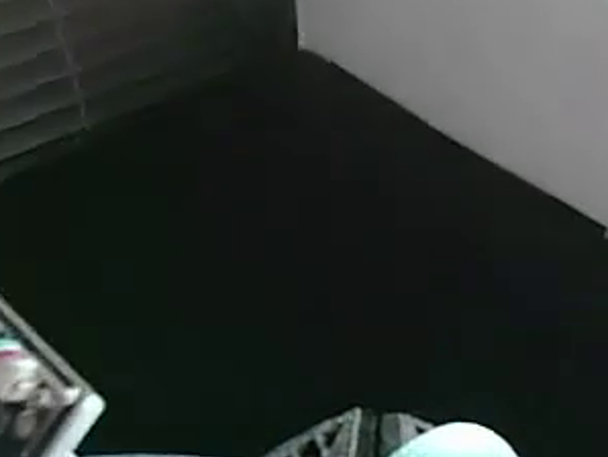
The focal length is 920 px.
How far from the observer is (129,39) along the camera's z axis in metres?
0.821

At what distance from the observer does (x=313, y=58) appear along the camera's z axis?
3.034ft

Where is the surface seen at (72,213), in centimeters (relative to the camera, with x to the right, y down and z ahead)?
(-18.0, -1.1, 75.8)

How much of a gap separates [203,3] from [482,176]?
0.988ft

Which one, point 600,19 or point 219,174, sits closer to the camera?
point 600,19

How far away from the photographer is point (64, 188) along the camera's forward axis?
0.789m

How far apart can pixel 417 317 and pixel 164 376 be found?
167 millimetres

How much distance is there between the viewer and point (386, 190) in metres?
0.732

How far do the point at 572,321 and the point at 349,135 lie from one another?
0.293 metres

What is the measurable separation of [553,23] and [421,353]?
0.768 feet

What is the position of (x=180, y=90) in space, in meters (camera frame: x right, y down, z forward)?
(-0.111, -0.125, 0.877)

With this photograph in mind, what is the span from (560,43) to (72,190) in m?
0.408

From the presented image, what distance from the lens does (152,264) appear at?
0.695m

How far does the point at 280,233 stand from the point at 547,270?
0.667 ft

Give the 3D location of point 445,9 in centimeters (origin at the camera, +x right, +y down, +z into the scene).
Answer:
(10.7, -16.5, 69.8)

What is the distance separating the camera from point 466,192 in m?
0.717

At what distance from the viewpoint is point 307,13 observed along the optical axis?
34.77 inches

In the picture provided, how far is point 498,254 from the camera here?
0.651 meters

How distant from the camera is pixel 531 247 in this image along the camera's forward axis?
653mm
